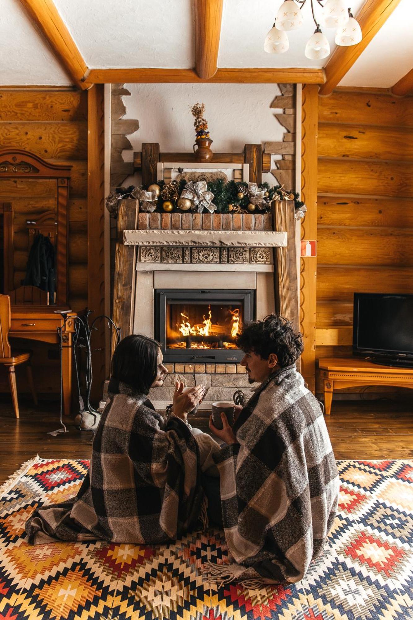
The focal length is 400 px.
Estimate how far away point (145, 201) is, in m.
3.340
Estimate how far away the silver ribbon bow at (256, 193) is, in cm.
338.7
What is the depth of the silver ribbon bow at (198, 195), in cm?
330.7
